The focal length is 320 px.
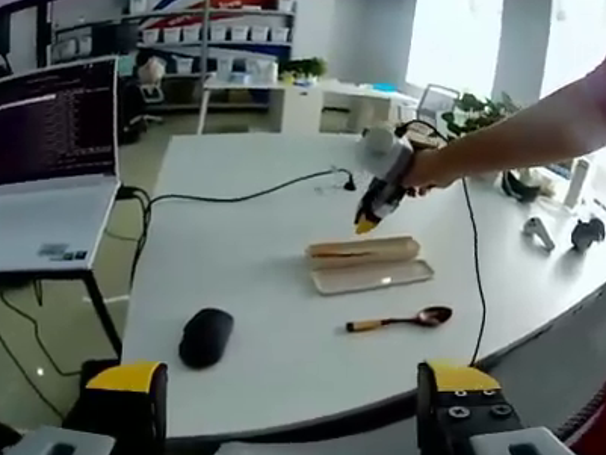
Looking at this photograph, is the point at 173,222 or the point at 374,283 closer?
the point at 374,283

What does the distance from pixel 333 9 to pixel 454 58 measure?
2.713 m

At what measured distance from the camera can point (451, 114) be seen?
1144mm

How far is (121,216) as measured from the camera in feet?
7.283

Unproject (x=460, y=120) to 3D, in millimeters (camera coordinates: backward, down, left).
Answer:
(-1122, -428, -632)

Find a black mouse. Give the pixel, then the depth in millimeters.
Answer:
(204,337), 388 millimeters

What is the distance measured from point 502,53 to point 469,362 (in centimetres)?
323.6

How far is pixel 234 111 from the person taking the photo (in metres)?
4.922

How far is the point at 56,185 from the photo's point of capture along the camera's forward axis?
492 mm

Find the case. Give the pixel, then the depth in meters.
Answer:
(372,278), 0.569 meters

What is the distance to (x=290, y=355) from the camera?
1.361 feet

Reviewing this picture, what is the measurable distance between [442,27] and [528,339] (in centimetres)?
412.0

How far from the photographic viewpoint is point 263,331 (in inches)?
17.59

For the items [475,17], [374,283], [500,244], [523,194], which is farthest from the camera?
[475,17]

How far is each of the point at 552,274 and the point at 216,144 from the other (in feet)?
3.895

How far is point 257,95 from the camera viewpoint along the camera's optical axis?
15.550 feet

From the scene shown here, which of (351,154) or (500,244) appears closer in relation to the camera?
(500,244)

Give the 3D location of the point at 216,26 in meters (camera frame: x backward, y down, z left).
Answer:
(-4.532, -3.413, 1.480)

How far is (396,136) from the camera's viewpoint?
43.5 centimetres

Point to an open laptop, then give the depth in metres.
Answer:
(44, 164), 0.471 metres
